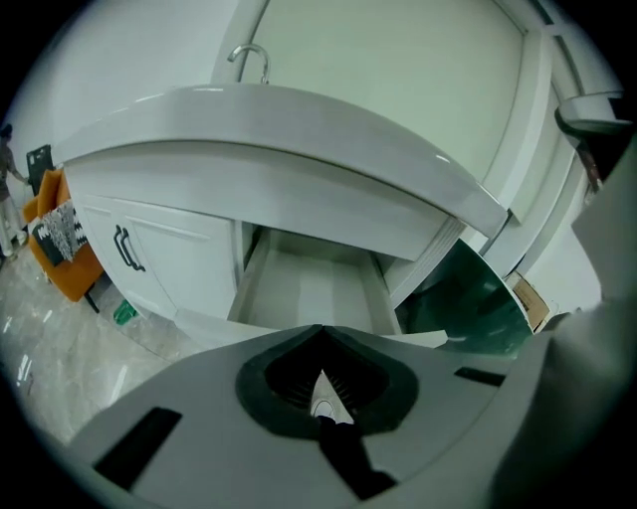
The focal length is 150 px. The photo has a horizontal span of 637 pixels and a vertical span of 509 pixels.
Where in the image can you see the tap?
(266, 66)

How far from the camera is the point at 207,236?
0.640 ft

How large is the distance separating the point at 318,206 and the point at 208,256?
8.09 inches

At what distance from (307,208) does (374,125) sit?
103 millimetres

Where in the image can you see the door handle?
(124, 249)

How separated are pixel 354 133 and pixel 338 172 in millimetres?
39

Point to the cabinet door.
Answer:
(173, 259)

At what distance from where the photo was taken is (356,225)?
0.576 feet

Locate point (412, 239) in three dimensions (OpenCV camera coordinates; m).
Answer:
(0.129, -0.018, 0.190)

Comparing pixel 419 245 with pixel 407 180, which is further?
pixel 419 245

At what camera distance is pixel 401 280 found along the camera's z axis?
0.253 m

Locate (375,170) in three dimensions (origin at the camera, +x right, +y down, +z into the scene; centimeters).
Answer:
(5.0, -7.3, 12.1)

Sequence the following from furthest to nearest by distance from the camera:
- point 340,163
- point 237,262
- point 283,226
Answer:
point 237,262
point 283,226
point 340,163

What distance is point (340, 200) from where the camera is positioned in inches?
5.99

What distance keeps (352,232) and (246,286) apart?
0.176 meters

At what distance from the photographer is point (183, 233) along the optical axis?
0.618ft

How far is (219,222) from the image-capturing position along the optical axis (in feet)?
0.593

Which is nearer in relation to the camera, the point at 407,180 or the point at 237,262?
the point at 407,180

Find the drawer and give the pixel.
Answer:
[308, 288]

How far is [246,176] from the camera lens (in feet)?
0.436

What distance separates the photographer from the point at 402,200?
149mm
